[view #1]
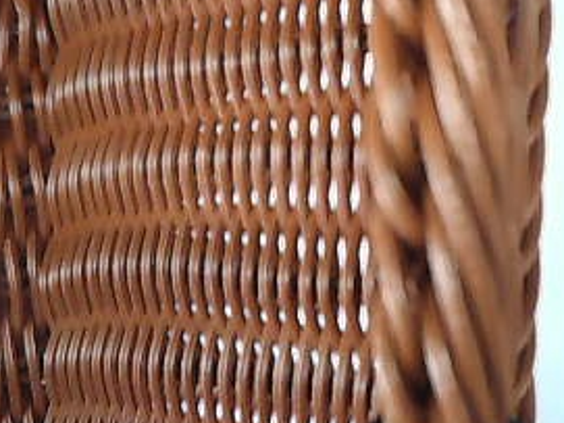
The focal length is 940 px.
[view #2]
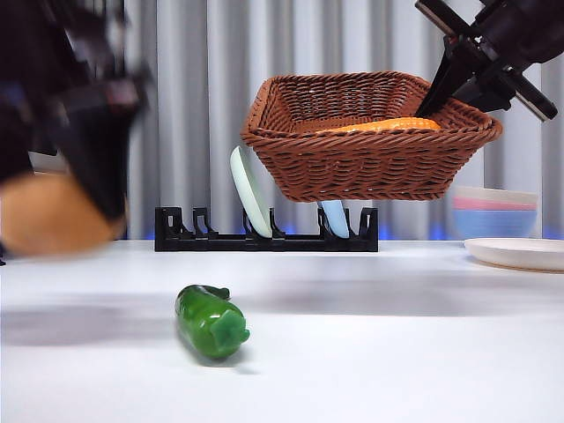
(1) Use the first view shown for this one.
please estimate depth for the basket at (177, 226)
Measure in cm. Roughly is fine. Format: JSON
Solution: {"result_cm": 22}
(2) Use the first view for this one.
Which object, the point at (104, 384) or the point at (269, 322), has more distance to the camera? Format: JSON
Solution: {"result": "point at (104, 384)"}
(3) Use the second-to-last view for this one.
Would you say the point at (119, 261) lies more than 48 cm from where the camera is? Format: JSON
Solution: {"result": false}
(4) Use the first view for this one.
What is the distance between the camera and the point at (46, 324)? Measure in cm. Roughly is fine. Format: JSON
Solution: {"result_cm": 26}
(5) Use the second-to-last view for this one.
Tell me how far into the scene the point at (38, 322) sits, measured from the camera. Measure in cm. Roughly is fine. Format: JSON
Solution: {"result_cm": 26}
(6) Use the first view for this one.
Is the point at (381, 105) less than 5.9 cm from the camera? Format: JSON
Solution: {"result": false}
